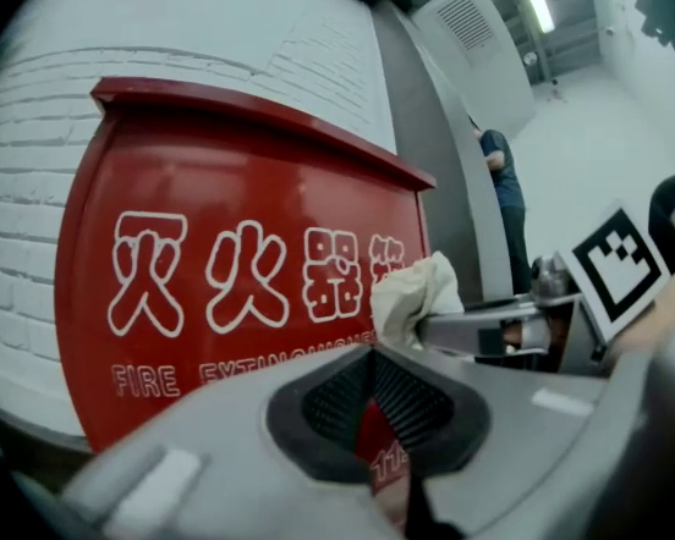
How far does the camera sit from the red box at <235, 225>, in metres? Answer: ~0.11 metres
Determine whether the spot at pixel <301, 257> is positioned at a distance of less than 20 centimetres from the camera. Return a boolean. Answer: True
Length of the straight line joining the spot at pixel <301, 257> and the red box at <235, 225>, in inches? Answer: ~2 inches
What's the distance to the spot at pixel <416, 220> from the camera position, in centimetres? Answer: ~21 centimetres
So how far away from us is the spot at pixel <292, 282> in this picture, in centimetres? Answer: ~12 centimetres
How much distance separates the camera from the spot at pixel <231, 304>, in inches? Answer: ~4 inches
